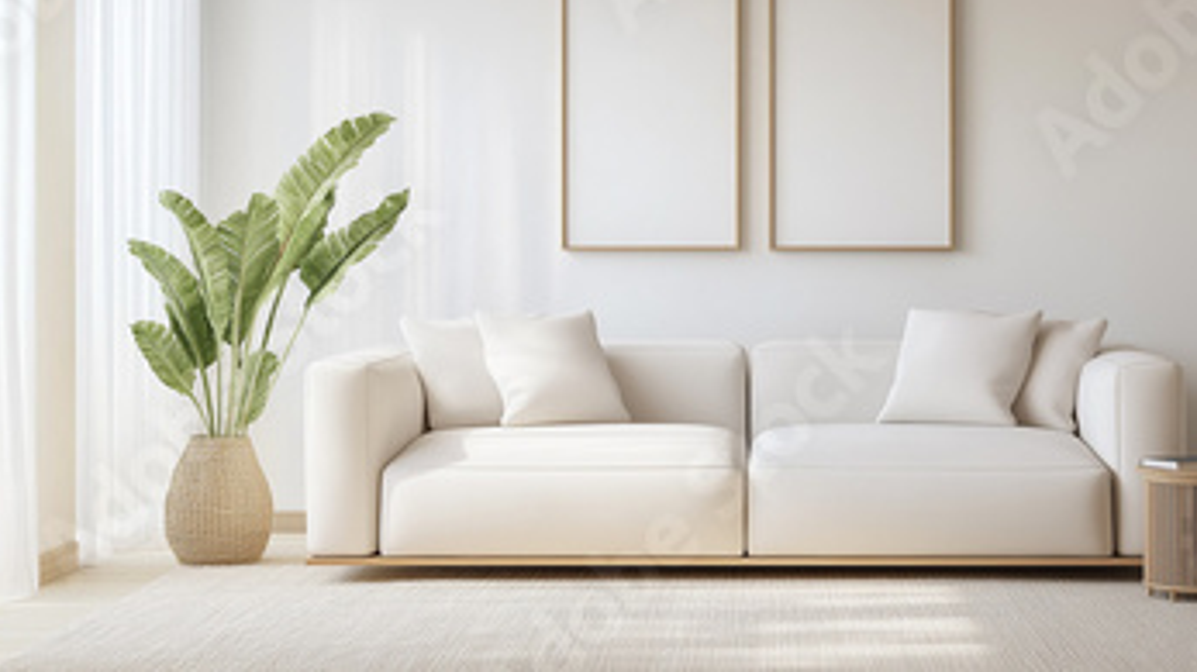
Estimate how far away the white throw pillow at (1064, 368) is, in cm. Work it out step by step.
Opposite edges: (1075, 320), (1041, 428)
Physical span: about 33.8 cm
Apparent span = sqrt((1075 - 1041)^2 + (428 - 320)^2) = 113 px
Focal length: about 1800 px
Distance from the camera = focal length * physical span / apparent span = 1800 * 33.8 / 113 = 538.4 cm
